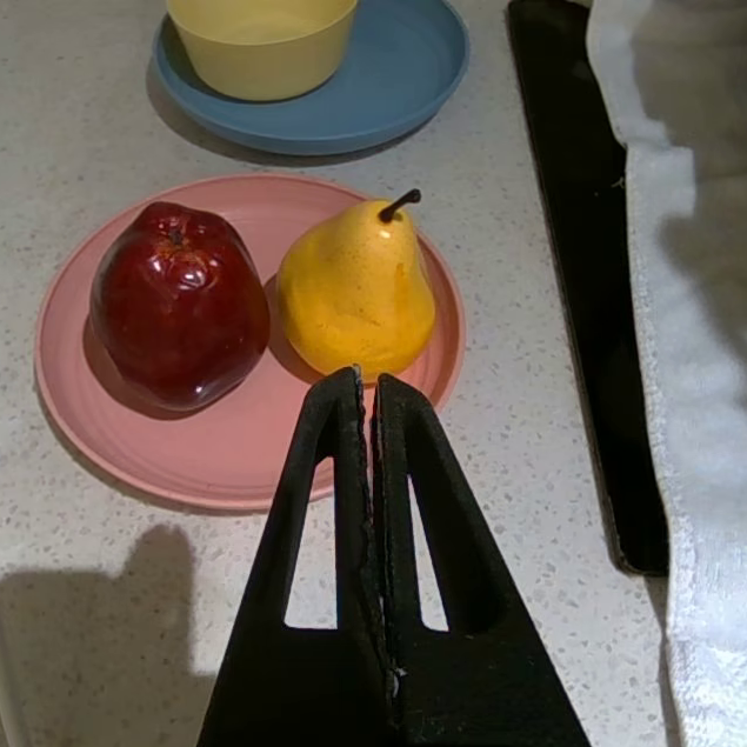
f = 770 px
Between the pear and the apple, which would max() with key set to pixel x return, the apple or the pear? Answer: the pear
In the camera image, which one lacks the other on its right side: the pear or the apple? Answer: the pear
